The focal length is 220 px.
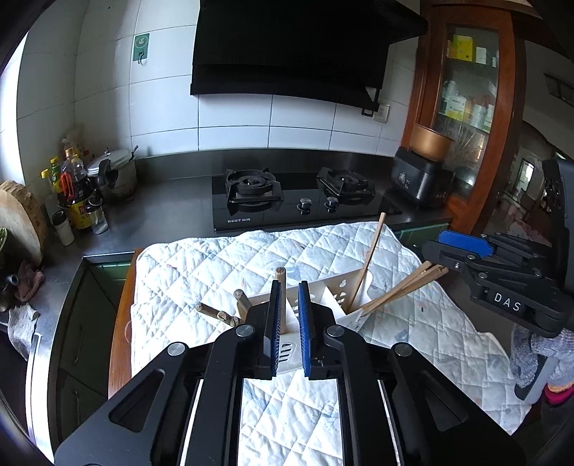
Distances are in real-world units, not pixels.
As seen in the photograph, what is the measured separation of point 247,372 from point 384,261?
557mm

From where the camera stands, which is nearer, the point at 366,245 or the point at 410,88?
the point at 366,245

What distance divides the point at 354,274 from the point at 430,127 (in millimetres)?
1204

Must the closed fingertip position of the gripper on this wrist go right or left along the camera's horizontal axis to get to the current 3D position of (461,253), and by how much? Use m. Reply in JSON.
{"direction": "right", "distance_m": 0.134}

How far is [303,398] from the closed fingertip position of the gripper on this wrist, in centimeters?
25.7

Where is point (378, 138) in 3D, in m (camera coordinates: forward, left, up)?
(1.147, -0.524, 0.552)

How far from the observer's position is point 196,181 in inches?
35.09

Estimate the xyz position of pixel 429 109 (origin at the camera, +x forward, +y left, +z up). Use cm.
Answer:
(96.0, -82.5, 71.7)

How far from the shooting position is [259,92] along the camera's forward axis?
783 mm

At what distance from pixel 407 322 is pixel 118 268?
0.781 m

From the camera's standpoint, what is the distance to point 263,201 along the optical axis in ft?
2.595

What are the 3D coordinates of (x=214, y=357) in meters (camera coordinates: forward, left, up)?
(0.062, 0.025, -0.042)

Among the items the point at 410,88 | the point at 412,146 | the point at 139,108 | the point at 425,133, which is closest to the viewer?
the point at 139,108

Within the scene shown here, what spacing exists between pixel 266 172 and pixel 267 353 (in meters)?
0.861

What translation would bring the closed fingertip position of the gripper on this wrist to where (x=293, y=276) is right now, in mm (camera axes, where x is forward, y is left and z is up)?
(353, -10, -63)

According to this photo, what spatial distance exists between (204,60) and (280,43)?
0.308m

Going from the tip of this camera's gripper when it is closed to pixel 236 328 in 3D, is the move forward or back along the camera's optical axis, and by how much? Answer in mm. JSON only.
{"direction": "back", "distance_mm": 51}

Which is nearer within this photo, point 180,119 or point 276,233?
point 276,233

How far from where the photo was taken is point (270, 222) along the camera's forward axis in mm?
690

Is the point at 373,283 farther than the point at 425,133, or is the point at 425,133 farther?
the point at 425,133

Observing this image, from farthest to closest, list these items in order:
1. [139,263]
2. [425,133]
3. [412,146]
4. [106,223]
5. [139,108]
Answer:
[412,146] > [425,133] > [139,108] > [106,223] > [139,263]

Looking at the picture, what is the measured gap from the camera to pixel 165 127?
2.573 ft

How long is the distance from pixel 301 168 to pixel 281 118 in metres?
0.276

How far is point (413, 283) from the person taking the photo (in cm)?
25.1

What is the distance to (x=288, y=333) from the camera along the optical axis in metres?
0.228

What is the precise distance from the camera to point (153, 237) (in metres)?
0.565

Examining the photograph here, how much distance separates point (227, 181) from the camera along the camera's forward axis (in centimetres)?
78.6
